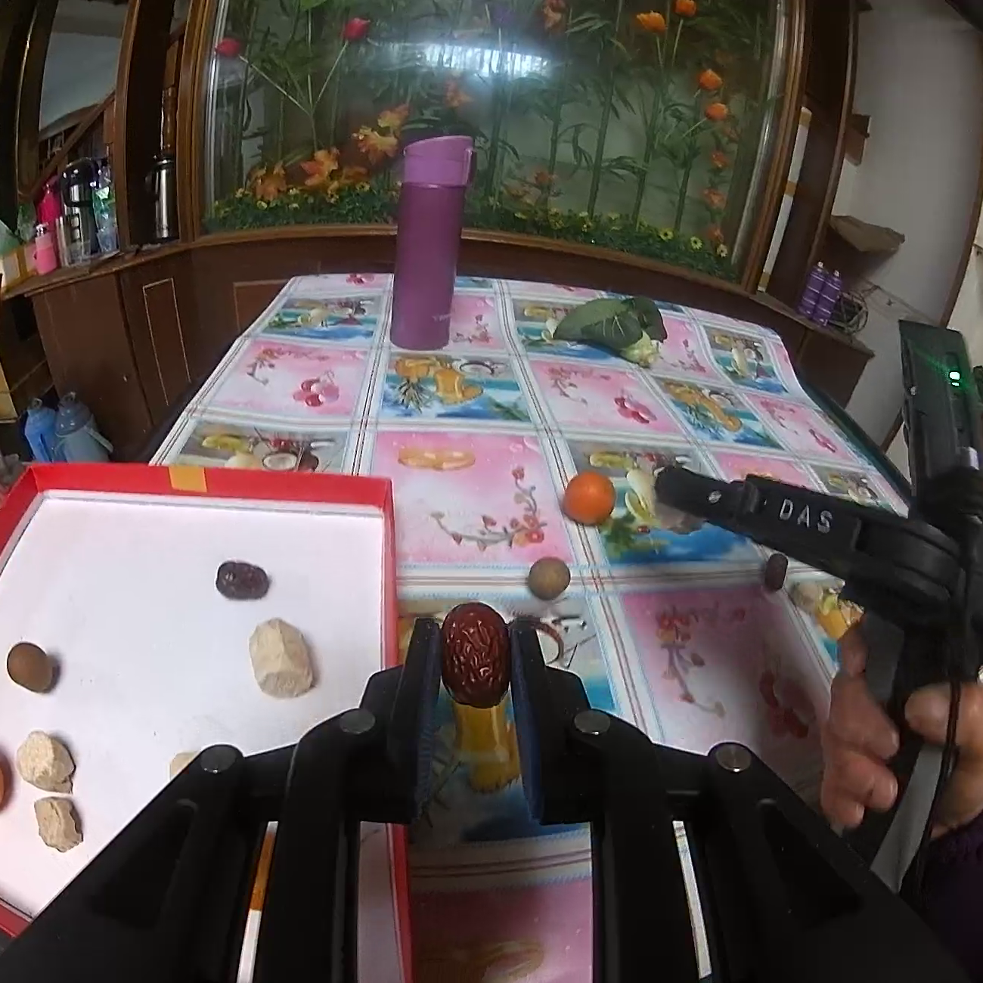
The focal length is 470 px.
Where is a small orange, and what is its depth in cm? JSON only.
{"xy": [590, 493], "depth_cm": 28.3}
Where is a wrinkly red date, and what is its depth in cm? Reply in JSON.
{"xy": [477, 663], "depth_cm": 11.3}
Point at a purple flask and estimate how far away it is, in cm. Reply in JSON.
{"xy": [435, 165], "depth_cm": 33.2}
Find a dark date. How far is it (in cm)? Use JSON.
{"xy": [242, 581], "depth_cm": 20.6}
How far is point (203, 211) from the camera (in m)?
1.015
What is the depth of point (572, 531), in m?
0.294
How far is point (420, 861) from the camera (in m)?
0.144
